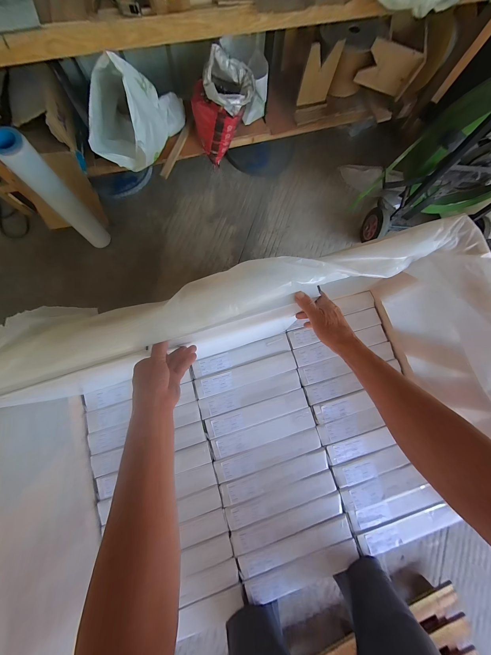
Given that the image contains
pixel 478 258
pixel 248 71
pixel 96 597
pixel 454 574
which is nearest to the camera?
pixel 96 597

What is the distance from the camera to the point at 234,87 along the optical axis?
3.308 ft

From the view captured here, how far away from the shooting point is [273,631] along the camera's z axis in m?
0.567

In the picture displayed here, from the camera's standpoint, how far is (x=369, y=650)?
1.485 feet

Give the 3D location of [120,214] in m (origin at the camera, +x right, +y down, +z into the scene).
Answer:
(-0.703, -0.636, 1.249)

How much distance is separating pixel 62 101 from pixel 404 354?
159.7 cm

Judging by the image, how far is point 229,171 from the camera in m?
1.376

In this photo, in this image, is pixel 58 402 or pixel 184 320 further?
pixel 58 402

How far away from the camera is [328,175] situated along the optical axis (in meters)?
1.423

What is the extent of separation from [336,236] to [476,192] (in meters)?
0.632

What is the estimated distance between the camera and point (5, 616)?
363 mm

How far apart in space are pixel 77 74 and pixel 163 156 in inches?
22.23

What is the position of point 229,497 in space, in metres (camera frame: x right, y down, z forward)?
(-0.044, 0.470, 0.616)

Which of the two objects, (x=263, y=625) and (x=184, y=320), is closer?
(x=184, y=320)

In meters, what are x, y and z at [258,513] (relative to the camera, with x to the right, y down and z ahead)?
(0.035, 0.511, 0.612)

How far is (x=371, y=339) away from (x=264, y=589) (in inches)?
30.42

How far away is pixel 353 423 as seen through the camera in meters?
0.670

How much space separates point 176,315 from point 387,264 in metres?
0.387

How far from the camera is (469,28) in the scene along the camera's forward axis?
1025 mm

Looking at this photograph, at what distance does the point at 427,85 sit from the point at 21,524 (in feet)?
7.696

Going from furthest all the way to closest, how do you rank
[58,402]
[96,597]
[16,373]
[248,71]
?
[248,71] > [58,402] > [16,373] > [96,597]

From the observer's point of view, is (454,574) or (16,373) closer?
(16,373)

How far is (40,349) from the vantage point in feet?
1.132
